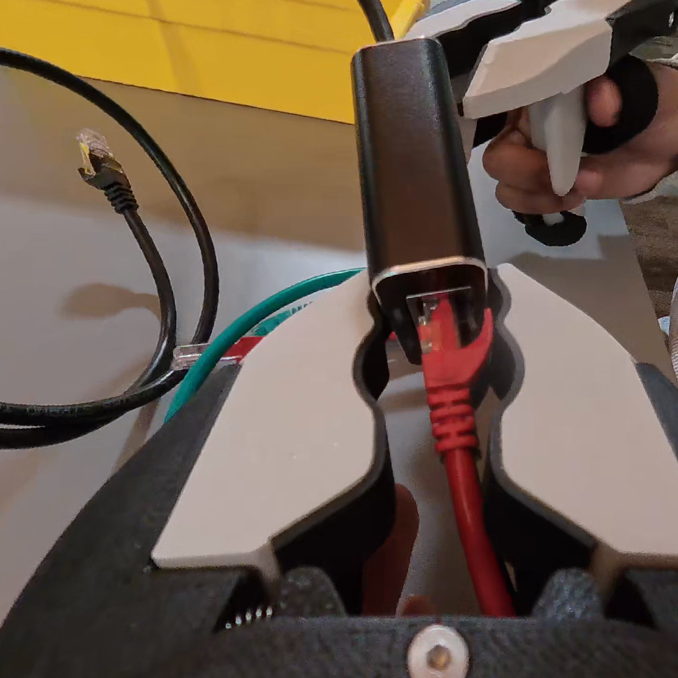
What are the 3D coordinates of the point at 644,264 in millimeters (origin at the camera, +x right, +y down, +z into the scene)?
(876, -213, 1325)

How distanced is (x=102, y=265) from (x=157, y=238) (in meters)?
0.028

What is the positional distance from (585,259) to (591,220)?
0.043 meters

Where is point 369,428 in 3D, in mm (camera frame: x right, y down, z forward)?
(6, 14, 82)

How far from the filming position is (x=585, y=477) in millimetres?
68

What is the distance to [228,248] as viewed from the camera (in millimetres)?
280

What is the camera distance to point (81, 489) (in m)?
0.198

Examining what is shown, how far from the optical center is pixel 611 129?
17.8cm

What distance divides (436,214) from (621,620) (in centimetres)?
6.9

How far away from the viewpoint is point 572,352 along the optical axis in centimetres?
8.9

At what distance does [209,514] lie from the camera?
7.4 cm

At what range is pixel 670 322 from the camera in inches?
12.69

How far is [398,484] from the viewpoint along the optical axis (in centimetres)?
19.1

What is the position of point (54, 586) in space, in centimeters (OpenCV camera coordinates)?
(-3.2, 2.8, 7.0)

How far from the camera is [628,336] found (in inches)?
9.17
